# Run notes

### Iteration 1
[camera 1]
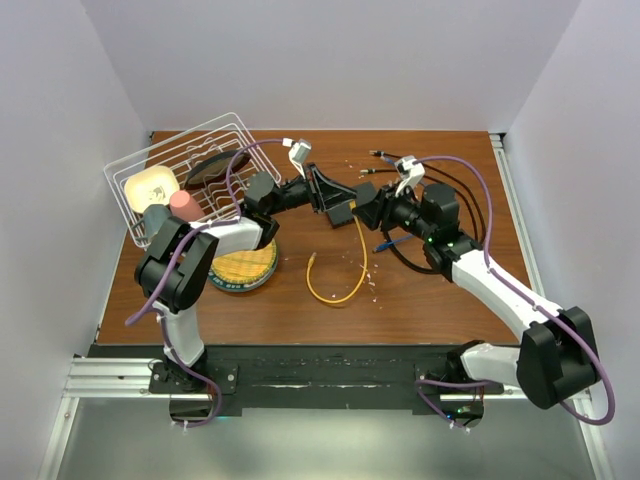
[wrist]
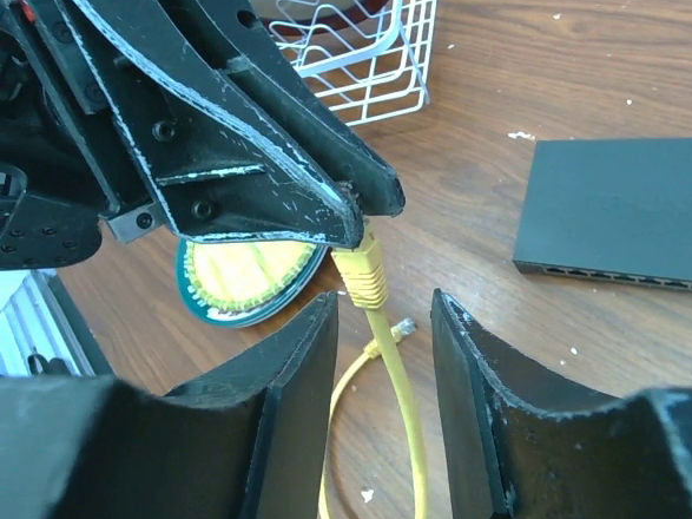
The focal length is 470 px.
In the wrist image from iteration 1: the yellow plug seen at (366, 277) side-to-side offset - left 0.5 cm

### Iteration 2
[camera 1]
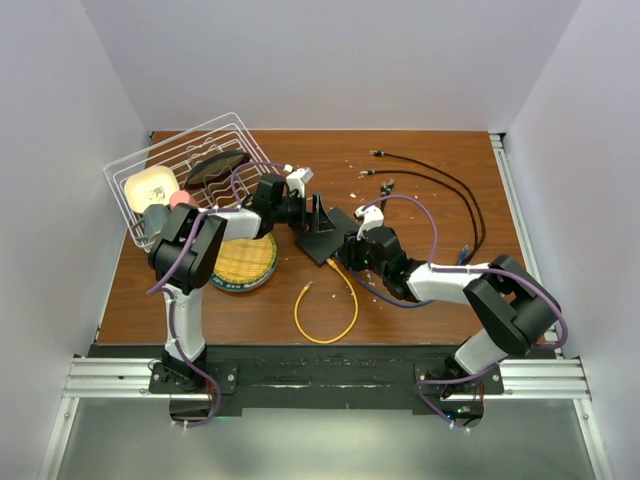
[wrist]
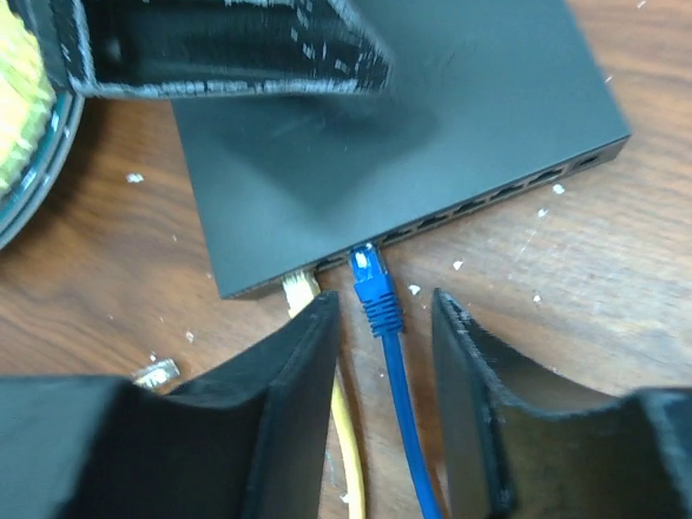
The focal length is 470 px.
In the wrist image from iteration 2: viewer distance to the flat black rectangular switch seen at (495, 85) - 16.3 cm
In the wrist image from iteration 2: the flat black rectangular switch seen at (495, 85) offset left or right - right 4.0 cm
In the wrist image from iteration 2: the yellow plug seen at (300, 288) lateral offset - left 3.2 cm
